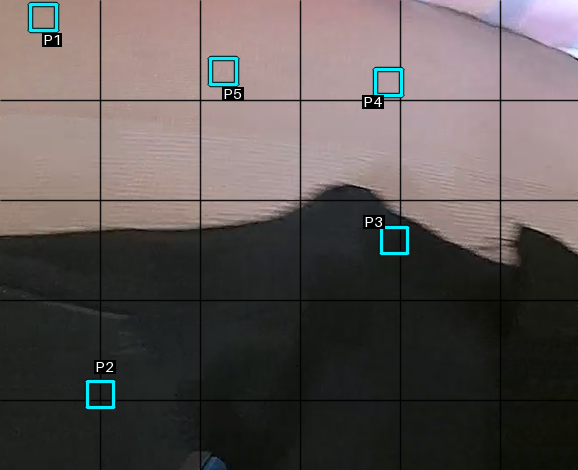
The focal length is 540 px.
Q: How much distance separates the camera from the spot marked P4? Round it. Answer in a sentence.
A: The image puts the spot marked P4 at a depth of 36cm.
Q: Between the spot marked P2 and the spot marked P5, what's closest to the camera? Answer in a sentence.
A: Of the spot marked P2 and the spot marked P5, the camera is closer to the spot marked P2.
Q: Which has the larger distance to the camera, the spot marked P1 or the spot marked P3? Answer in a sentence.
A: Between the spot marked P3 and the spot marked P1, the one that lies farther from the camera is the spot marked P1.
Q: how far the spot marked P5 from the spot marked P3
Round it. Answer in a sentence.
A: The distance from the spot marked P5 to the spot marked P3 is 16cm.
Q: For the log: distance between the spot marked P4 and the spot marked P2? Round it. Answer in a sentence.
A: The straight-line distance between the spot marked P4 and the spot marked P2 is 28cm.
